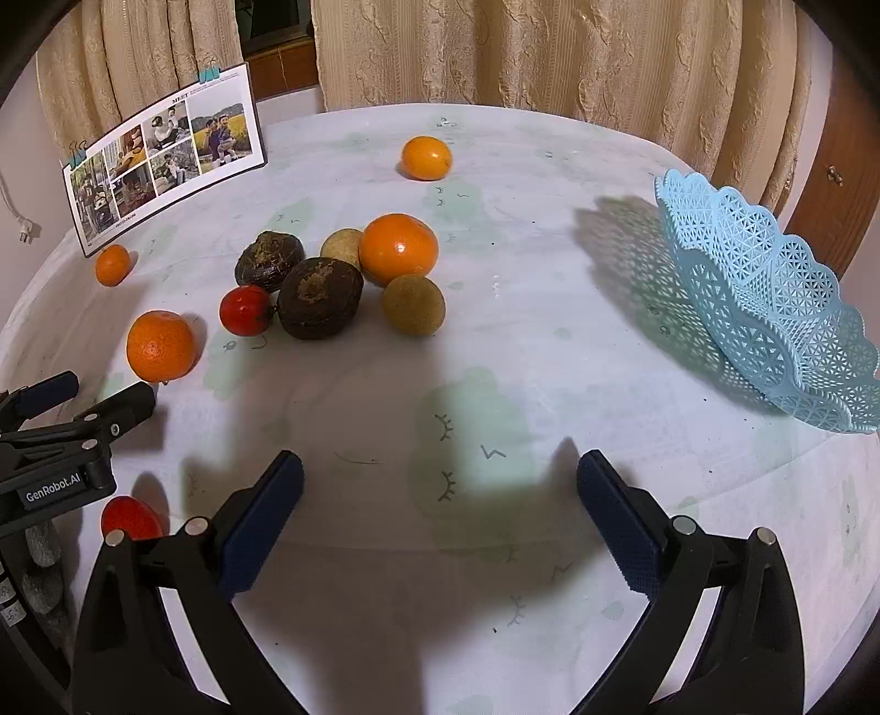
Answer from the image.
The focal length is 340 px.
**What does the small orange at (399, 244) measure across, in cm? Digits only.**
3.6

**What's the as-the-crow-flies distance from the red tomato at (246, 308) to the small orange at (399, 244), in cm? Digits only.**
7.6

